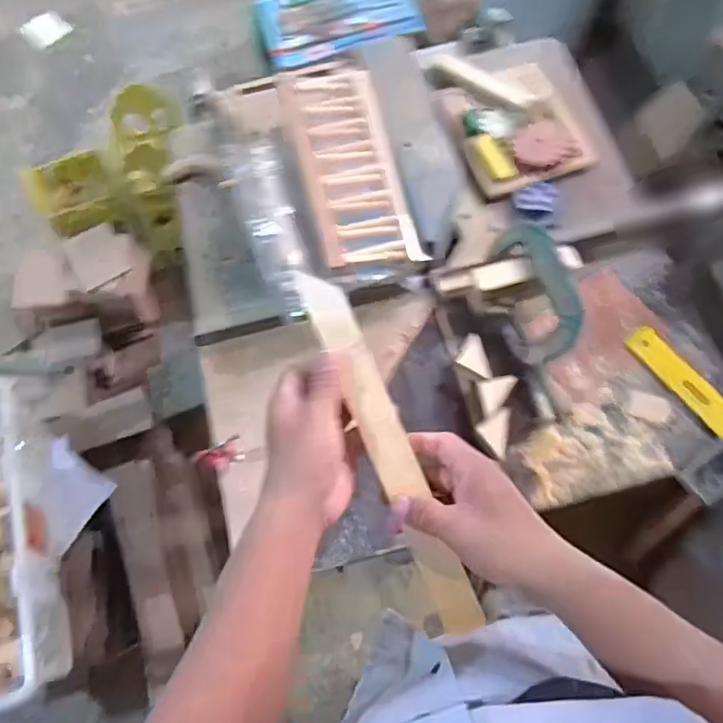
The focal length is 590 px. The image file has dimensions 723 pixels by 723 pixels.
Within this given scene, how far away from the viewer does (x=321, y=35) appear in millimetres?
1591

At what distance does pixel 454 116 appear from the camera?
0.827 m

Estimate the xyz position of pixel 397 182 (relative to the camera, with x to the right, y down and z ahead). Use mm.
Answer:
(43, -218, 720)

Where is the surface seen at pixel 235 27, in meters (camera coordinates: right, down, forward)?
(-0.437, -1.155, 2.053)

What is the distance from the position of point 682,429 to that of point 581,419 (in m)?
0.116

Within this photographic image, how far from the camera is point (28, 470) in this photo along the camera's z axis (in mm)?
1008

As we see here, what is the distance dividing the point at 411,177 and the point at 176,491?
90.5 cm

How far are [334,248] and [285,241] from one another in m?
0.063

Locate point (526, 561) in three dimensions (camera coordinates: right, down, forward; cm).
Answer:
(11.5, 14.0, 41.4)

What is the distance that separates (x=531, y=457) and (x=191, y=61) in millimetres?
1773

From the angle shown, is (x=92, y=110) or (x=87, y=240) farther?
(x=92, y=110)

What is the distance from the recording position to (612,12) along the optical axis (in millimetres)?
1872

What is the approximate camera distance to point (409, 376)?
28.38 inches

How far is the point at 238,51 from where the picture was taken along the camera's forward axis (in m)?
1.922

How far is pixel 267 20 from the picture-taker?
161.3 cm

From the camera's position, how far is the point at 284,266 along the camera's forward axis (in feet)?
2.300

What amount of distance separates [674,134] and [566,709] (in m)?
1.140

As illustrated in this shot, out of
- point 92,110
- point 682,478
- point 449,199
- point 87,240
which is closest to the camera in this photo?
point 682,478

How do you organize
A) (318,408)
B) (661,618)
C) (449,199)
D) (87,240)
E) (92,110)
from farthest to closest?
(92,110) → (87,240) → (449,199) → (318,408) → (661,618)

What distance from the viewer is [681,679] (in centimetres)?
35.3

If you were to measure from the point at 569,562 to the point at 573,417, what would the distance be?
0.982 ft

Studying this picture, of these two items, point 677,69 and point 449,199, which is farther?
point 677,69

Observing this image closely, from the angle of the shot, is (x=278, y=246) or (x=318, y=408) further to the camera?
(x=278, y=246)
